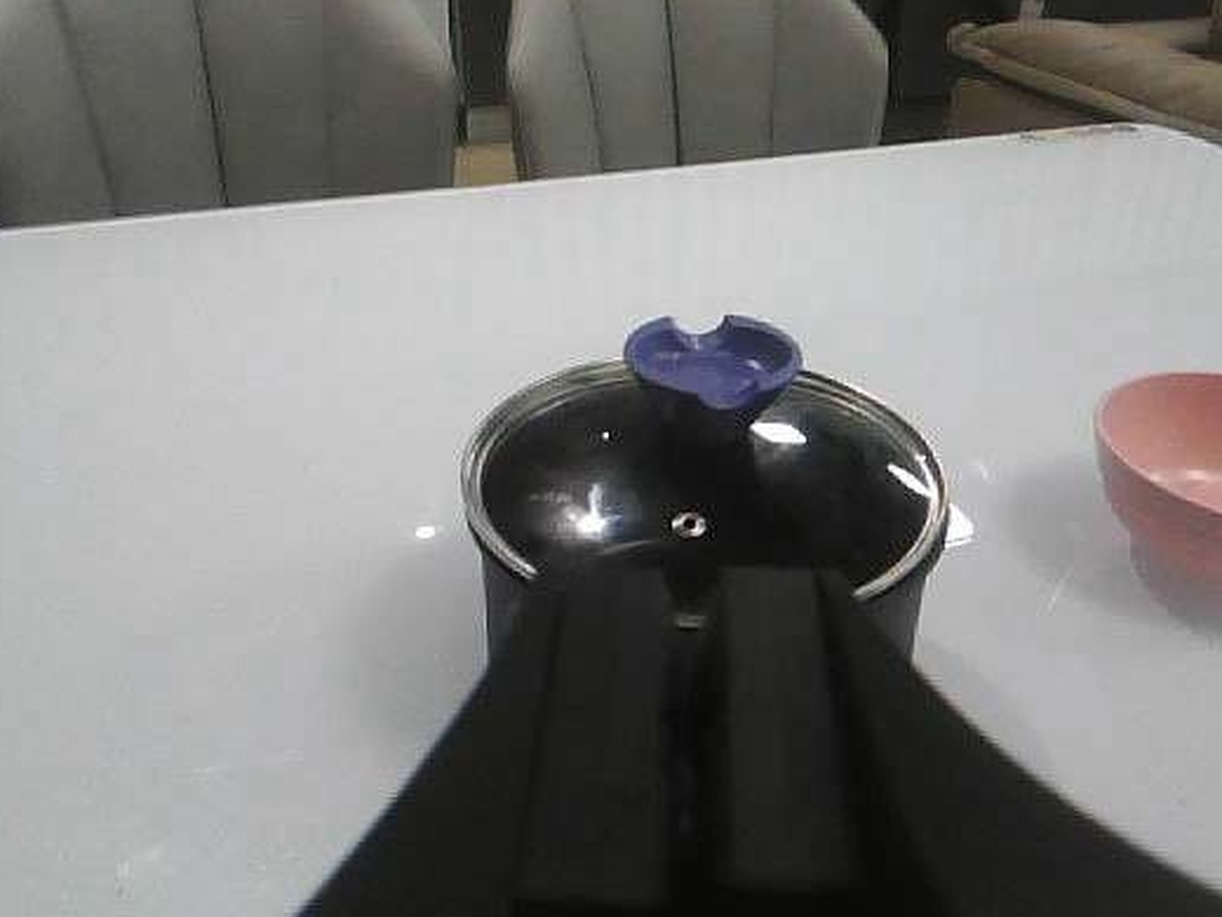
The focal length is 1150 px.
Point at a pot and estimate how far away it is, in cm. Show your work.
Position in the image: (689, 457)
Edges: (463, 482), (943, 485)
Apparent size = √((943 − 463)² + (485 − 482)²) = 480 px
Real size ≈ 16.7 cm
Depth = focal length × real size ÷ apparent size = 1150 × 16.7 ÷ 480 = 40.0 cm
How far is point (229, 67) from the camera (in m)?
1.28
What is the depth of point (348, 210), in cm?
86.8
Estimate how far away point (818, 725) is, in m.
0.09
